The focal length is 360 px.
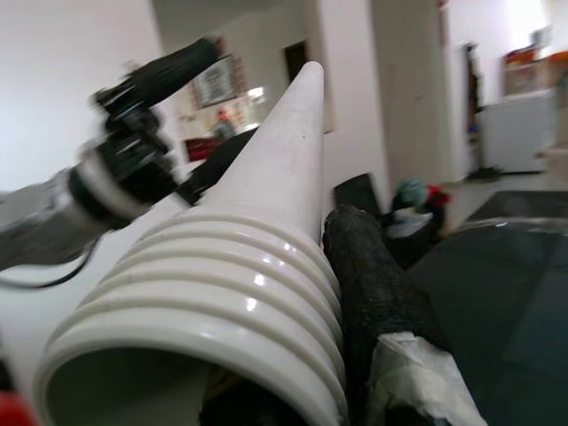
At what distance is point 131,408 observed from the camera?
0.075 m

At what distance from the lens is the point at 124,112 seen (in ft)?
0.788

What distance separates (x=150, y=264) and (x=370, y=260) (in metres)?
0.043

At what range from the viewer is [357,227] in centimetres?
8.4

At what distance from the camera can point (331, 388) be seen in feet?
0.202

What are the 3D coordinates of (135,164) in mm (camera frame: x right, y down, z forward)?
(-98, -29, 235)

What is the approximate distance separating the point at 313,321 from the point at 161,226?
0.127ft

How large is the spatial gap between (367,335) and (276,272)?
0.065ft

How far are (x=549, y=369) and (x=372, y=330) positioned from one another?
329 mm

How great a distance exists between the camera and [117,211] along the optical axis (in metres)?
0.249

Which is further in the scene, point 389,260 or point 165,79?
point 165,79

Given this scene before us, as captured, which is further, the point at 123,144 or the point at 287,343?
the point at 123,144

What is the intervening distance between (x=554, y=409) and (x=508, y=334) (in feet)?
0.299

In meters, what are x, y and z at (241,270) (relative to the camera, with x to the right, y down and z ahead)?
(-0.008, 0.011, 0.067)

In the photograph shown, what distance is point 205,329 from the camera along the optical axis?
57mm

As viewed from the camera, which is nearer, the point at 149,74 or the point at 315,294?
the point at 315,294

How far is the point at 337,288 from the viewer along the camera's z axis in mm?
70

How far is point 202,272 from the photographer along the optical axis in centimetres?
6.5

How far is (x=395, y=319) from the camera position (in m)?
0.065

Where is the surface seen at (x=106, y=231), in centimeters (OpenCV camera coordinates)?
(-13.3, 1.6, 26.7)
